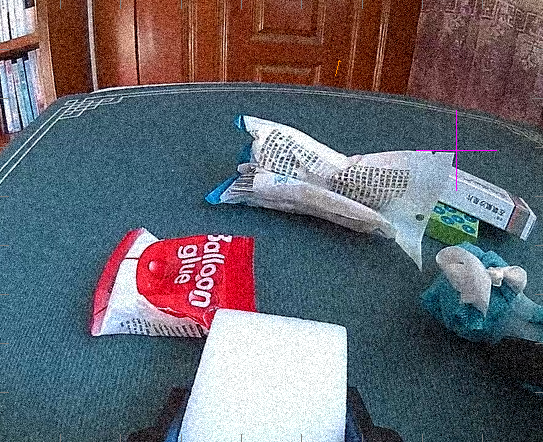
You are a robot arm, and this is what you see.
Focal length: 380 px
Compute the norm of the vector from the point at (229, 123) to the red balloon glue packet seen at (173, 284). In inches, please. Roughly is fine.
10 inches
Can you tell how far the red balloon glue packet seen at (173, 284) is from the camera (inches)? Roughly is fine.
6 inches
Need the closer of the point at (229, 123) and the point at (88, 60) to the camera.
the point at (229, 123)
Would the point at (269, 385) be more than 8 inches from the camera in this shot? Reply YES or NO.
NO
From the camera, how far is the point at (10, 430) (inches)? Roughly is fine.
4 inches
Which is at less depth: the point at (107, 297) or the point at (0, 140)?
the point at (107, 297)
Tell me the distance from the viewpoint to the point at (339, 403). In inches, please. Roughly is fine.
4 inches
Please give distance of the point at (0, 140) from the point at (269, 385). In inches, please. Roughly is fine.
41 inches
